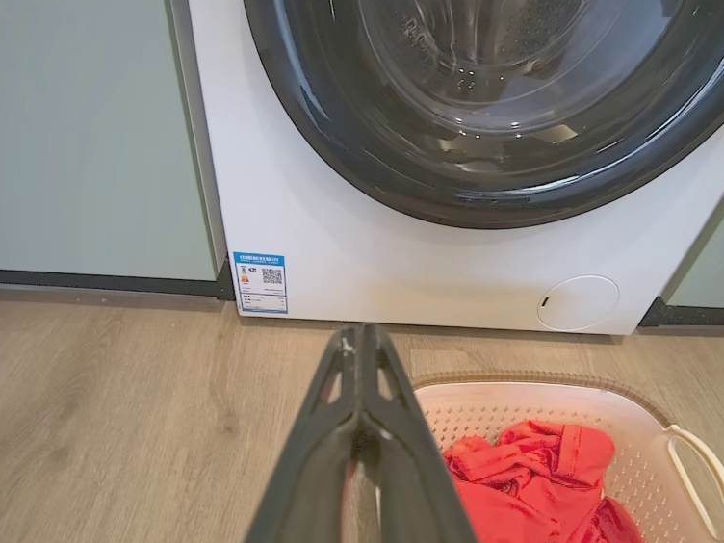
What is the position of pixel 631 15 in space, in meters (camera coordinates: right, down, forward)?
(0.252, -0.240, 0.434)

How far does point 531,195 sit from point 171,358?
1.716ft

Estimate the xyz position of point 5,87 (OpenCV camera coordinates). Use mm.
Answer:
(-370, -192, 489)

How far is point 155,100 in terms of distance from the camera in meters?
0.496

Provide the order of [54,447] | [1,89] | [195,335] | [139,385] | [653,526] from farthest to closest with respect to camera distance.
1. [195,335]
2. [139,385]
3. [54,447]
4. [1,89]
5. [653,526]

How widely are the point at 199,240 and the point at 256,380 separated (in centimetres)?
20.4

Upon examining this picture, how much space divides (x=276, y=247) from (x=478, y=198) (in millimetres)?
260

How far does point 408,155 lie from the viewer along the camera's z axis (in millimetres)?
496

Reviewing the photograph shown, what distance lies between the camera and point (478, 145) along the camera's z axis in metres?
0.496

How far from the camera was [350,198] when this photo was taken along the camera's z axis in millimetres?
556

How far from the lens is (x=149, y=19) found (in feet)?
1.452

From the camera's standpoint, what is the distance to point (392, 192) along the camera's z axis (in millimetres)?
514

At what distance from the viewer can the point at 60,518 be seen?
0.499 m

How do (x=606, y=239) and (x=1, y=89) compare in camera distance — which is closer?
(x=1, y=89)

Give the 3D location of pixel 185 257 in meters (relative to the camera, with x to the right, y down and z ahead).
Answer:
(-0.238, -0.019, 0.642)

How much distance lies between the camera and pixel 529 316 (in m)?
0.686

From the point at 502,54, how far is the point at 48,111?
47.8cm

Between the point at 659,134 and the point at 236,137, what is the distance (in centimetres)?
43.3

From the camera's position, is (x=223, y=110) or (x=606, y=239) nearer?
(x=223, y=110)

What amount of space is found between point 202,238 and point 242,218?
74mm

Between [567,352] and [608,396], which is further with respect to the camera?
[567,352]

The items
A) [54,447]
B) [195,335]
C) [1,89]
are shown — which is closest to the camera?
[1,89]

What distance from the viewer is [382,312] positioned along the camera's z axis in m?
0.690
